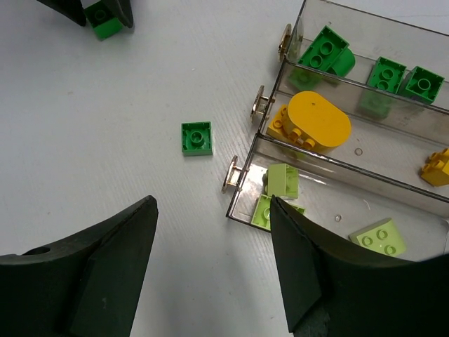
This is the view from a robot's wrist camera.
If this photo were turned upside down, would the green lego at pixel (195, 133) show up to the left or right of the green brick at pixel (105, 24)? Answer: left
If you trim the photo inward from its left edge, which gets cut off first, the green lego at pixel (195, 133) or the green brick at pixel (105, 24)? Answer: the green brick
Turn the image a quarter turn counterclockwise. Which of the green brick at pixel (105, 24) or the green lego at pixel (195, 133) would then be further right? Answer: the green lego
